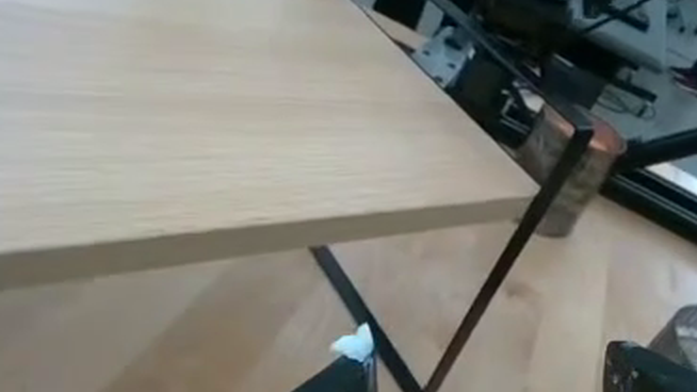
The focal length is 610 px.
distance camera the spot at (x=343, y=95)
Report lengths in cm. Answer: approximately 25.0 centimetres
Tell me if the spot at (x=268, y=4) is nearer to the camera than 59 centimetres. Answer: yes
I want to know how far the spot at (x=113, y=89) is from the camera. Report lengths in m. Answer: approximately 0.204 metres
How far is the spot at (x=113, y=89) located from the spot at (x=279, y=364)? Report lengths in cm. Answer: approximately 17.2 centimetres
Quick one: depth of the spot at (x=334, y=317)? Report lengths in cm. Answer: approximately 35.9 centimetres
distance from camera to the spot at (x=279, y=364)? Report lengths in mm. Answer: approximately 320 millimetres
